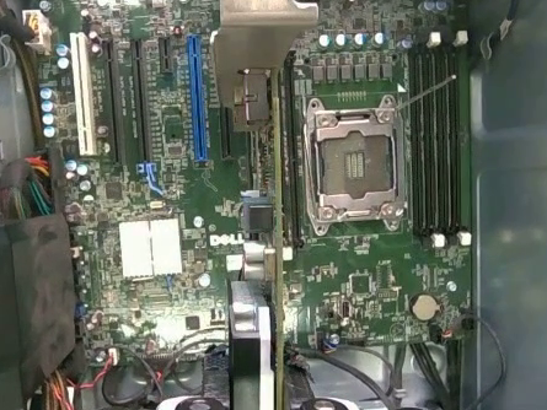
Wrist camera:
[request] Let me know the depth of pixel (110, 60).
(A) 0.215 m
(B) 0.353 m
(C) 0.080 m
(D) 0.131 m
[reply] B
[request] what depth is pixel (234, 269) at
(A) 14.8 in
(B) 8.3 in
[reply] A
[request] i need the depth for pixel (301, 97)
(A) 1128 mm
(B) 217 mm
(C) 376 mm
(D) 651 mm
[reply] C
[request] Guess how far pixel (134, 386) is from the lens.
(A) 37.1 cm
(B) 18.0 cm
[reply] A
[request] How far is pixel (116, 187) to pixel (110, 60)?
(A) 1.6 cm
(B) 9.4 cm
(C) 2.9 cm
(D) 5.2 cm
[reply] B
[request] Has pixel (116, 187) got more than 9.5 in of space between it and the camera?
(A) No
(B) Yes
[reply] B
